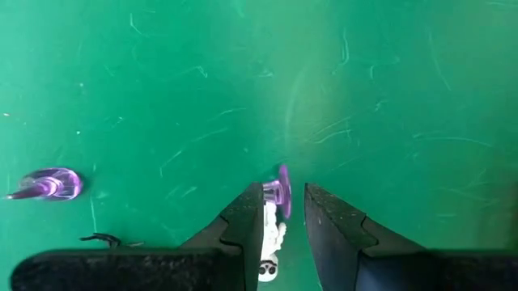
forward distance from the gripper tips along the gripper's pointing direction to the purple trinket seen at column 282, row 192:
0.5 in.
